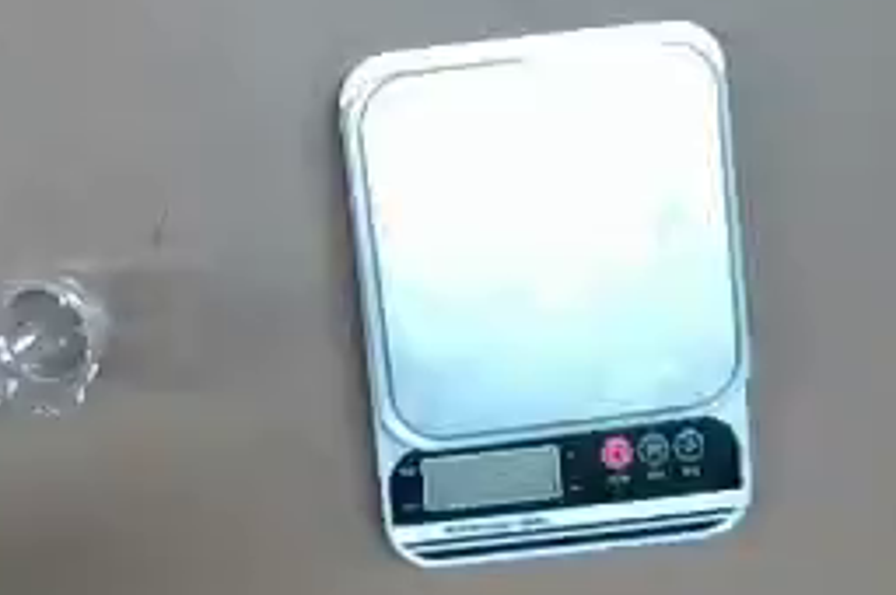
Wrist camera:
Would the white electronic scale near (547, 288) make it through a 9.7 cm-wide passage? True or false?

false

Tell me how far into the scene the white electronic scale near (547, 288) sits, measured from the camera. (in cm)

51.4 cm

